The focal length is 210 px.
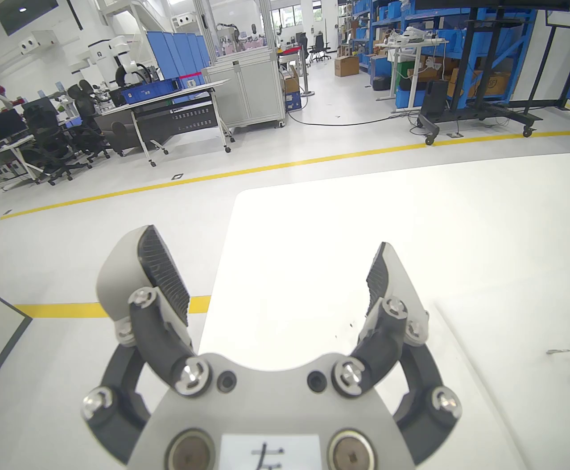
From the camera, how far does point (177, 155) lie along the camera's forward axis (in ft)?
8.842

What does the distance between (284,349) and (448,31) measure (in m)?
3.585

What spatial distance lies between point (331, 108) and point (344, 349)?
11.679 ft

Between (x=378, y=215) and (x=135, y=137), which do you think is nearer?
(x=378, y=215)

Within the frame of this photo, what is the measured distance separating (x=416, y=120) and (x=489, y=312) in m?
2.842

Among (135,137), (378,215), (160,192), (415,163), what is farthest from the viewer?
(135,137)

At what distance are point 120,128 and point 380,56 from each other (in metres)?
4.475

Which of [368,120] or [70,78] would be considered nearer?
[368,120]

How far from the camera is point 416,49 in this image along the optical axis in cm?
228.6

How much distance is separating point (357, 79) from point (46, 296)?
5707 mm

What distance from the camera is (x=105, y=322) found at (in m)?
1.132

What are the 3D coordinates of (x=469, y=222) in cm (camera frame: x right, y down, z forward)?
(32.0, -2.2, 36.5)

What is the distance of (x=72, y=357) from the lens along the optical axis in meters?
1.004

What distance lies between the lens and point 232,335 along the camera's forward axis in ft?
0.940

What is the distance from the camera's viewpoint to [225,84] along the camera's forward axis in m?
2.558

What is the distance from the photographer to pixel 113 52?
7.977ft

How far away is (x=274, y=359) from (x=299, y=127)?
2.926 metres

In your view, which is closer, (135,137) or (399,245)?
(399,245)

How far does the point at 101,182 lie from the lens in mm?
2500

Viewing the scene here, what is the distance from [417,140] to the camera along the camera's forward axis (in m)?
2.072

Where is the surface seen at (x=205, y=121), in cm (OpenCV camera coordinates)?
(-92.1, -131.8, 240.4)

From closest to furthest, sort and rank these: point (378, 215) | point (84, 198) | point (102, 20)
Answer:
point (378, 215), point (84, 198), point (102, 20)

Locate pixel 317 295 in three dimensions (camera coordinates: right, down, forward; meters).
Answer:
(0.047, 0.088, 0.312)
